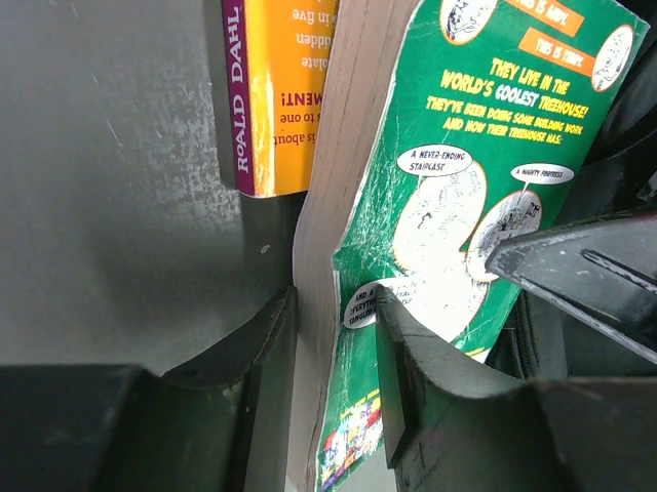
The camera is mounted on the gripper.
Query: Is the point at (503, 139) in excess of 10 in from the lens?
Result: No
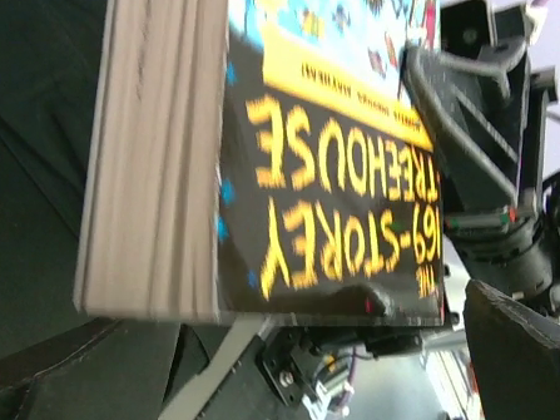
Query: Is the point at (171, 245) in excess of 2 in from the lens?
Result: Yes
